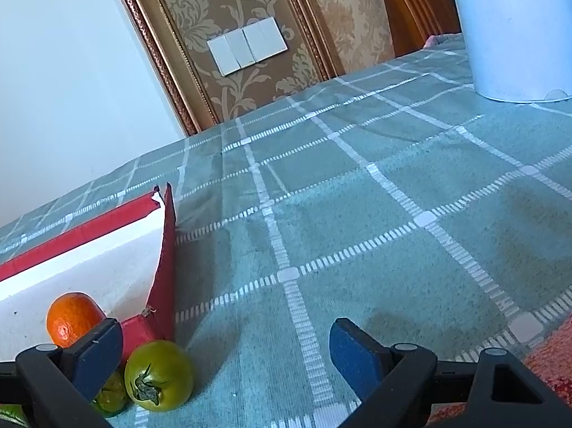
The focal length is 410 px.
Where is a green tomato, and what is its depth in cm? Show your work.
Pixel: (158, 373)
Edge pixels: (124, 375), (193, 375)
Span in pixels = 193 − 124 = 69 px
Physical span ≈ 3.1 cm
Distance from the camera = focal length × physical span ÷ span in pixels = 410 × 3.1 ÷ 69 = 18.4 cm
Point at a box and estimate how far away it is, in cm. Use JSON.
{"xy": [115, 258], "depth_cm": 35.6}
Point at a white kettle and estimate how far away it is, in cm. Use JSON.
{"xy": [526, 20], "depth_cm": 26.0}
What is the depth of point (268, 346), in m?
0.20
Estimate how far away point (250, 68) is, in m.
0.89
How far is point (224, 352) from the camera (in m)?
0.20
